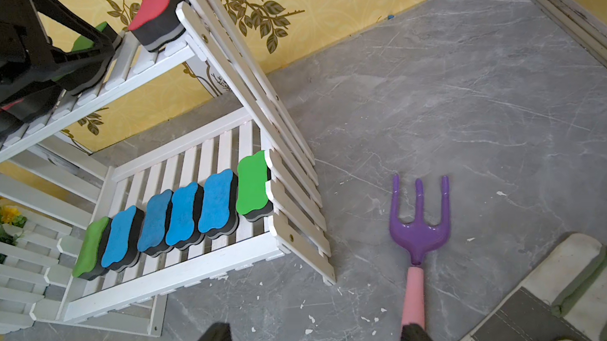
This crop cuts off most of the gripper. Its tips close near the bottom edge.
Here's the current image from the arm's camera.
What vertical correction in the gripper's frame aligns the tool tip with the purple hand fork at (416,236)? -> 5.0 inches down
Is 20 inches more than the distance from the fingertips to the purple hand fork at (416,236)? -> Yes
